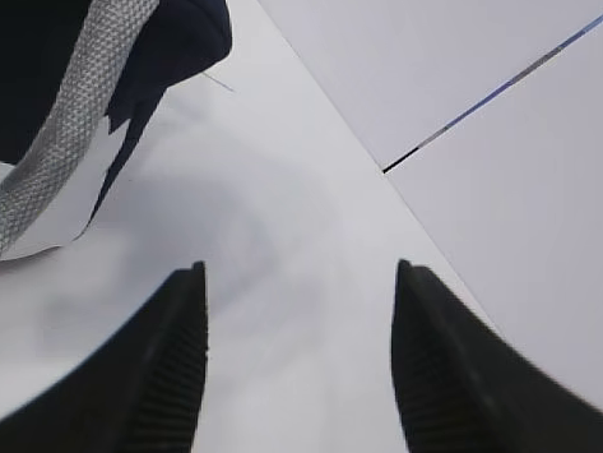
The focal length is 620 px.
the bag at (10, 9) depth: 18.1 cm
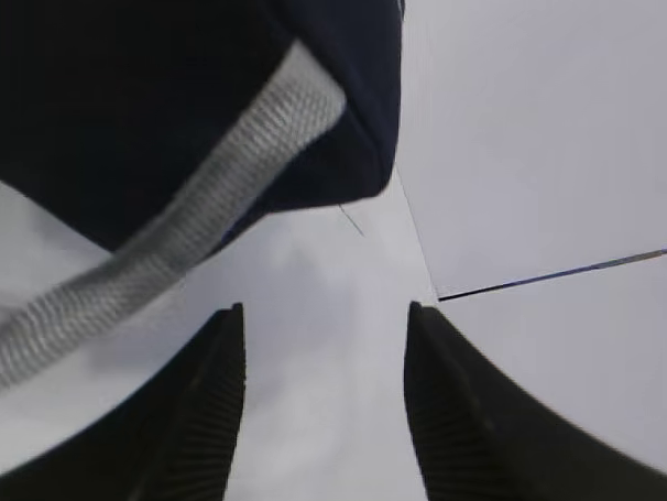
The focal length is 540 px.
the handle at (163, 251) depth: 13.1 cm
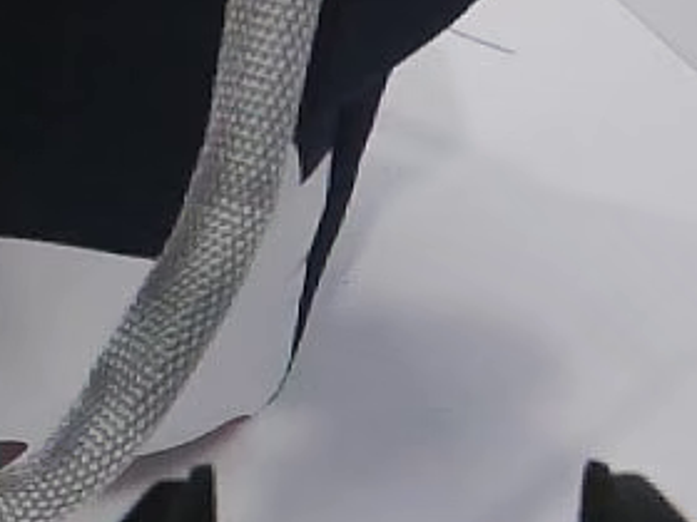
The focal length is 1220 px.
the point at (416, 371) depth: 41.8 cm
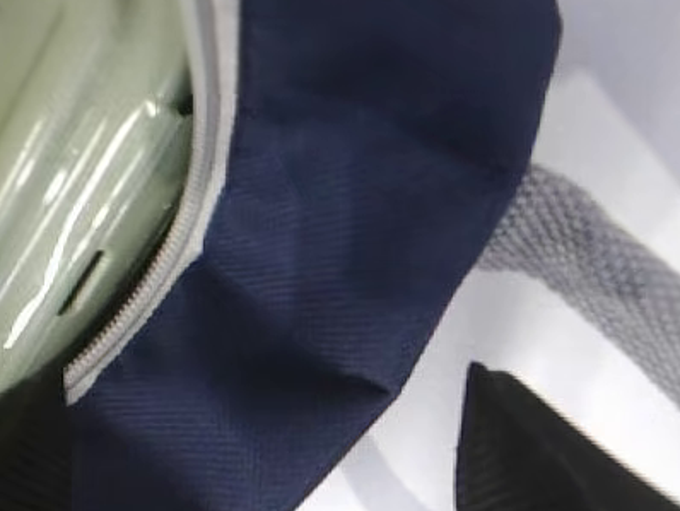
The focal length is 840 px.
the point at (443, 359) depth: 21.3 cm
